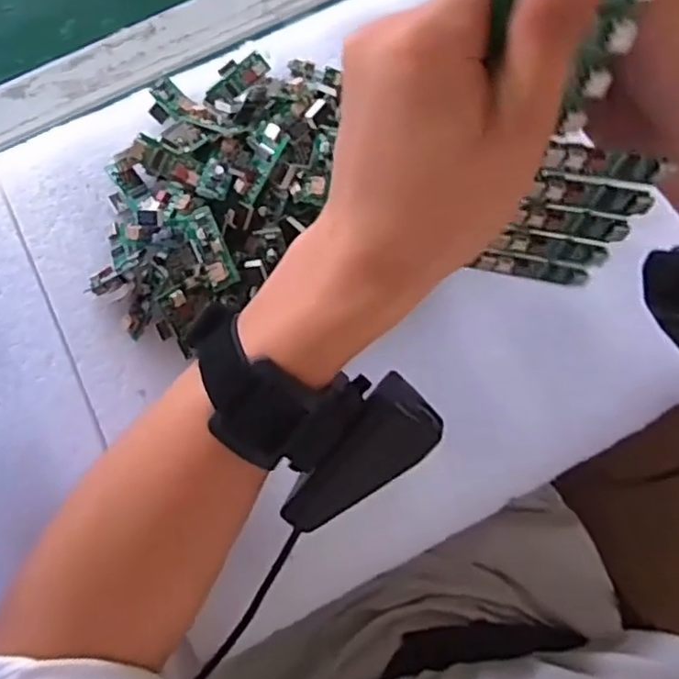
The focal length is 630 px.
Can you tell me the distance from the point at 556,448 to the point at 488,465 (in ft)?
0.116

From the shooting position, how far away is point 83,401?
1.026 feet

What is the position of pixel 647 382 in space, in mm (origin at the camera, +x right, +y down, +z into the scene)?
(149, 13, 364)

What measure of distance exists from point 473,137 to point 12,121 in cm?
29.6

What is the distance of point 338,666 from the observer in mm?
435

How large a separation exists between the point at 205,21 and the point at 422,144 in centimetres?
25.4

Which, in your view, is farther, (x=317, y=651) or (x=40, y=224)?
(x=317, y=651)

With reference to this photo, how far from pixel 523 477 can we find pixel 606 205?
0.157 meters

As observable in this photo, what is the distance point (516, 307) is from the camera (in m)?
0.365

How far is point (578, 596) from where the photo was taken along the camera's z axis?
0.491 m

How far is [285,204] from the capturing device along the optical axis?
0.991 ft

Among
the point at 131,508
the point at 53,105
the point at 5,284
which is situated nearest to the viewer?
the point at 131,508

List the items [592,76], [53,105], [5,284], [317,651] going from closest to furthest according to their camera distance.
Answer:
[592,76]
[5,284]
[53,105]
[317,651]

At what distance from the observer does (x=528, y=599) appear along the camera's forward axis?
469 millimetres

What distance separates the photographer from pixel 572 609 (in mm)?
480

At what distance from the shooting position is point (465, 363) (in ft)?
1.200

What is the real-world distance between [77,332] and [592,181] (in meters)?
0.244

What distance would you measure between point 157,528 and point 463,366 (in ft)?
0.616

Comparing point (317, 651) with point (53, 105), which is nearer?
point (53, 105)

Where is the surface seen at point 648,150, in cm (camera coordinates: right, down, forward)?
(11.5, -7.6, 25.6)

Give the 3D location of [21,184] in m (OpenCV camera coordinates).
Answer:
(-0.173, -0.083, 0.308)

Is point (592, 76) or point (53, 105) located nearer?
point (592, 76)

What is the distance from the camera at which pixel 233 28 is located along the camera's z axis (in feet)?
1.217
